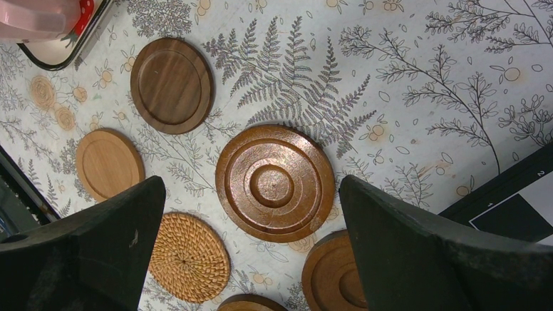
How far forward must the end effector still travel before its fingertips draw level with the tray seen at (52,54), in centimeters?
Around 20 centimeters to go.

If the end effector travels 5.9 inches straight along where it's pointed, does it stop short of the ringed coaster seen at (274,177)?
No

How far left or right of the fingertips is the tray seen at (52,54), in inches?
My estimate is 8 inches to the left.

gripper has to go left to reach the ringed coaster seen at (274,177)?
No

